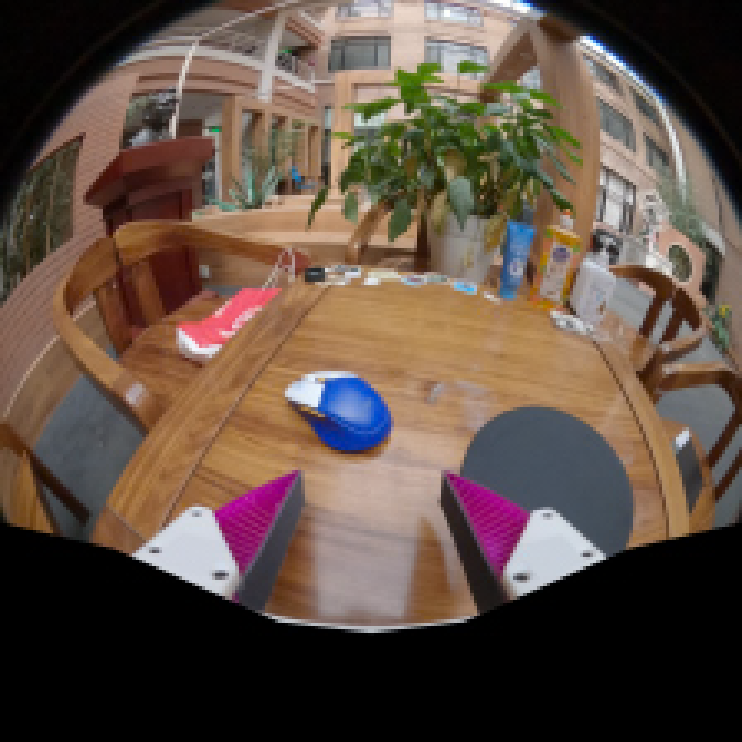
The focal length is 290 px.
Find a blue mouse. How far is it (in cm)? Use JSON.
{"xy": [346, 412], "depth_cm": 23.8}
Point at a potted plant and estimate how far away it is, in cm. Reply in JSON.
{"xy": [468, 167], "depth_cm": 79.1}
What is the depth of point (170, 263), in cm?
120.1
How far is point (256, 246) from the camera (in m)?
0.742
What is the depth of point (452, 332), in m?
0.411
